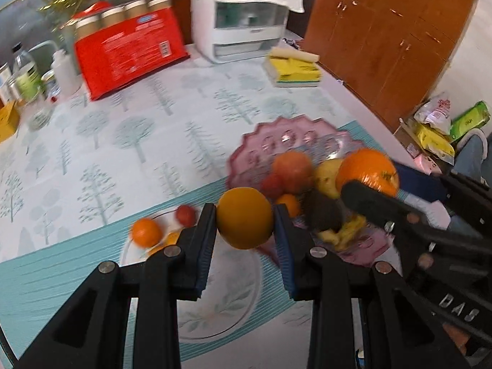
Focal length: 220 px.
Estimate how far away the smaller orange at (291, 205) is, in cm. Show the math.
True size ≈ 4.0 cm
Opposite edges: (281, 195), (300, 214)
Size in the image = sqrt((300 - 281)^2 + (214 - 195)^2) = 27 px
Depth = focal length * true size / size in the image = 220 * 4.0 / 27 = 32.6 cm
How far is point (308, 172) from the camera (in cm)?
32.4
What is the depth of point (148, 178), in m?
0.349
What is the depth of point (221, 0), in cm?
40.0
